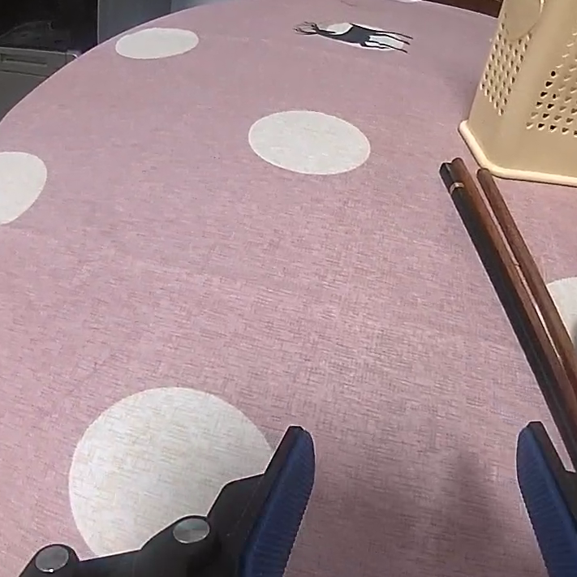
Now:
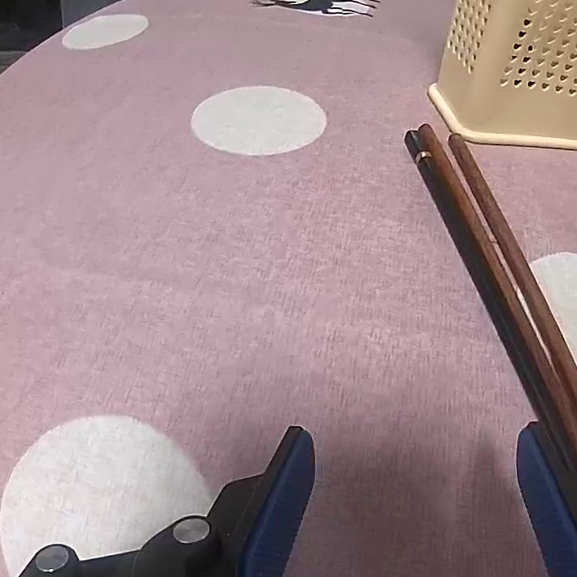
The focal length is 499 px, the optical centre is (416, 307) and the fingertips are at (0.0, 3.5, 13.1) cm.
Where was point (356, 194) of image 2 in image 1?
[399, 216]
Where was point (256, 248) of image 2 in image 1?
[314, 255]
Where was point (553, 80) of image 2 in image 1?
[572, 125]
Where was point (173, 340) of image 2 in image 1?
[242, 328]
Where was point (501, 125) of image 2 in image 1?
[524, 163]
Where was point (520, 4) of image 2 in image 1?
[549, 57]
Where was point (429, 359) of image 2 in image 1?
[462, 358]
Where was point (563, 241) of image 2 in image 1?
[575, 268]
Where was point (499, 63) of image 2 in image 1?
[526, 108]
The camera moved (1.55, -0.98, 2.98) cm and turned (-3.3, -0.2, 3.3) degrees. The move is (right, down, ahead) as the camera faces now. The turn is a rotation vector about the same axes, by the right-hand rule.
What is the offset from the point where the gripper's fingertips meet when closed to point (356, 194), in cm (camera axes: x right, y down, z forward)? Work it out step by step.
Same point in image 1: (399, 216)
Lens distortion: small
Without the rotation = (399, 216) rotated by (3.3, 0.2, -3.3) degrees = (394, 187)
Shift in x = 394 − 356 = 38 px
Pixels from centre = 394 − 416 = -22 px
Depth = (focal length × move right − pixels from centre × move ahead) / shift = (499 × 1.55 − (-22) × 2.98) / 38 = (773.45 − (-65.56)) / 38 = 839.01 / 38 = 22.1 cm
Right of the camera = (x − centre x) × depth / focal length = (356 − 416) × 22.1 / 499 = -2.7 cm
Down from the camera = (y − centre y) × depth / focal length = (194 − 307) × 22.1 / 499 = -5.0 cm
From the fingertips = (right, down, depth) − fingertips = (-2.7, -5.0, 22.1) − (0.0, 3.5, 13.1) = (-2.7, -8.5, 9.0) cm
If I closed now, would that point be between the fingertips? no
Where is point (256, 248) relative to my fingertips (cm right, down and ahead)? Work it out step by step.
Same point in image 1: (314, 255)
Lens distortion: too large to triangulate
Estimated depth ≈ 18.2 cm
Right of the camera ≈ -6.1 cm
Down from the camera ≈ -2.2 cm
From the fingertips = (right, down, depth) − fingertips = (-6.1, -2.2, 18.2) − (0.0, 3.5, 13.1) = (-6.1, -5.7, 5.1) cm
If I closed now, would that point be between the fingertips? no
